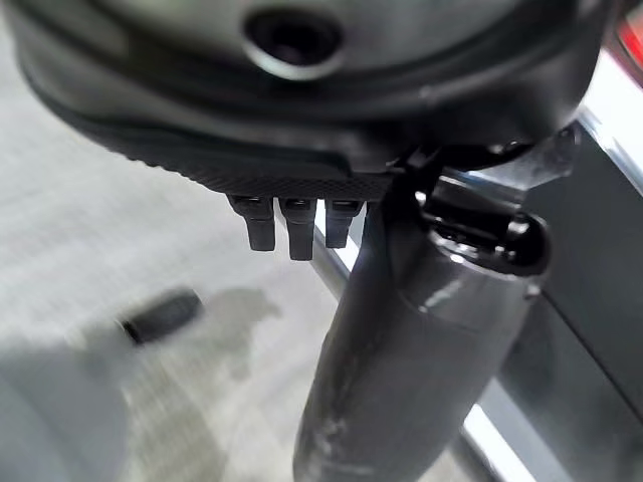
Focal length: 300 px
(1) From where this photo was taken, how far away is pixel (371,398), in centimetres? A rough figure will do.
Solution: 7 centimetres
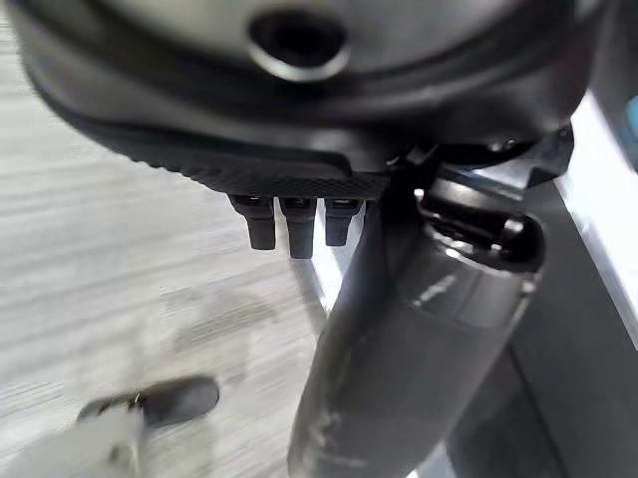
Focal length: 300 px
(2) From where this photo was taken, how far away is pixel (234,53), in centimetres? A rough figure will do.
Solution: 5 centimetres
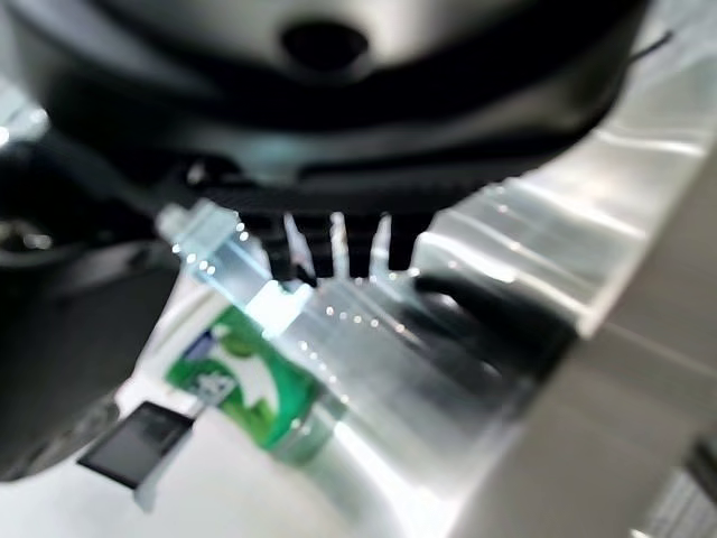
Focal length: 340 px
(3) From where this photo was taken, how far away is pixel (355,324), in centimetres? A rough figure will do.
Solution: 15 centimetres
